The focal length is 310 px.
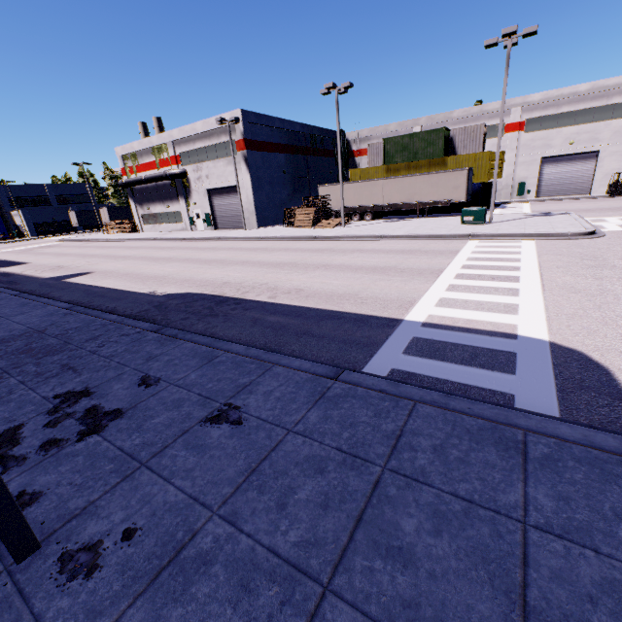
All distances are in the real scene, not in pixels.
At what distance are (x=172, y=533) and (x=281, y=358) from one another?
126 inches

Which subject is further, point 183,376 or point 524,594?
point 183,376

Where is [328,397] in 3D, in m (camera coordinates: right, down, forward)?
(0.26, 1.27, 4.55)

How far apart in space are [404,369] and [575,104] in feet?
145

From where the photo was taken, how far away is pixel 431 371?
543 centimetres

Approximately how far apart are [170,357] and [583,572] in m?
6.35

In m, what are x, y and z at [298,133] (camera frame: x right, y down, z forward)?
(-1.46, -21.28, 37.31)

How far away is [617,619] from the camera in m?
2.05

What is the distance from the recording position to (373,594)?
90.7 inches

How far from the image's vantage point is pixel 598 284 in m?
8.73

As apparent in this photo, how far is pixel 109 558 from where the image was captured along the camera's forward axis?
2.71m

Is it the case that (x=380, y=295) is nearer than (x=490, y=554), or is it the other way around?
(x=490, y=554)

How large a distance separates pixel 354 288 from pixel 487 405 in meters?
6.78

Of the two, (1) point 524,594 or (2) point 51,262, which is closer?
(1) point 524,594

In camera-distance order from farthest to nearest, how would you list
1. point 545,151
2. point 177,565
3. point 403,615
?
point 545,151 > point 177,565 > point 403,615

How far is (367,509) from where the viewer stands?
291 centimetres

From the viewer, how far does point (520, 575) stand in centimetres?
233

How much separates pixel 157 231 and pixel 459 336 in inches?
1777

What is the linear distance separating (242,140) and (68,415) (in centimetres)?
3146

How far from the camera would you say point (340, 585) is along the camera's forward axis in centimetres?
237

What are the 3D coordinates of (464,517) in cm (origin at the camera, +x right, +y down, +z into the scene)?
(136, 184, 277)

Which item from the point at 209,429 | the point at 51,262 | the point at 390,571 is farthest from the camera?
the point at 51,262

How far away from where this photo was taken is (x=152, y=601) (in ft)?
7.84
